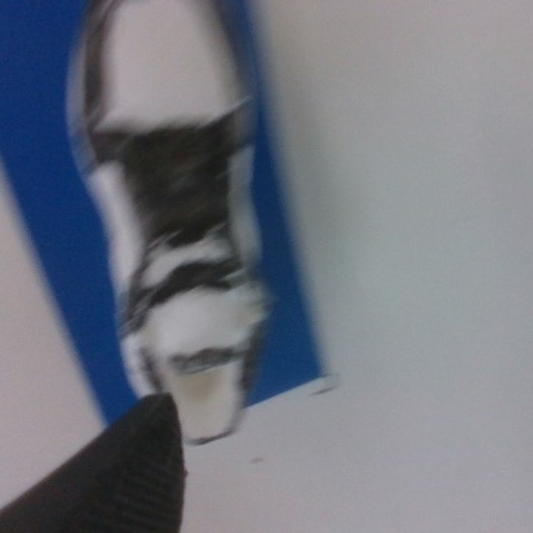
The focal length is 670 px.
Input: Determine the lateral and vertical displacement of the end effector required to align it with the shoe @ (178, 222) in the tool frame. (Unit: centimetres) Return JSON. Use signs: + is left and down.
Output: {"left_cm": 6.2, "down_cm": -0.6}
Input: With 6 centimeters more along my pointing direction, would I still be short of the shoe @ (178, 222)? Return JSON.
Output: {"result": true}
